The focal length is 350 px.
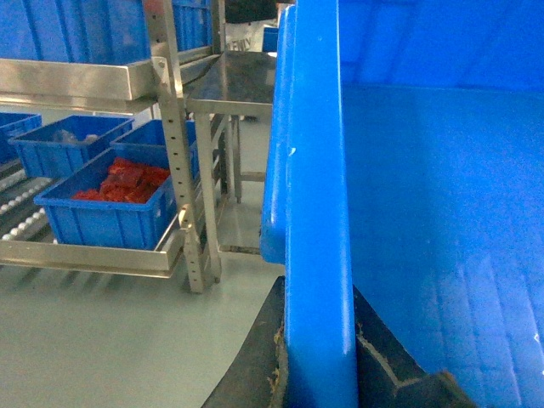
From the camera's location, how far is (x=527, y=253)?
24.8 cm

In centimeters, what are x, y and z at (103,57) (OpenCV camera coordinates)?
(-40.2, -35.3, 77.9)

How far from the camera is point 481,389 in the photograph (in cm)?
20.7

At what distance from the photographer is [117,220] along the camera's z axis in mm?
1005

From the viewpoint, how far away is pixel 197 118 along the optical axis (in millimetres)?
1006

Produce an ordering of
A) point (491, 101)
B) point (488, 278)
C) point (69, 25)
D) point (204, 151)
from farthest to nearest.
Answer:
point (204, 151)
point (69, 25)
point (491, 101)
point (488, 278)

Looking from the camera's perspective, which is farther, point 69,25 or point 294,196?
point 69,25

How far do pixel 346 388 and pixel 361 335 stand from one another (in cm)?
1.3

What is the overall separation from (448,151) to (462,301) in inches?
4.82

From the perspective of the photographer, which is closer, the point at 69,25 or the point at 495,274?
the point at 495,274

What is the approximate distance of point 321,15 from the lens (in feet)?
0.372

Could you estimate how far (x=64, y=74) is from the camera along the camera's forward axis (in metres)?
0.714

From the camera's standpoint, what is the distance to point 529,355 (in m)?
0.219

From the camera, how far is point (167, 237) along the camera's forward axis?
1.116 m

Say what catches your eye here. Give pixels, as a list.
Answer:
- steel table (229, 86)

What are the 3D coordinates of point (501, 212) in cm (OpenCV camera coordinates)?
(16.8, 0.1, 26.0)

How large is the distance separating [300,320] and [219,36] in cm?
148.7

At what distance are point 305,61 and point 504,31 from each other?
9.76 inches
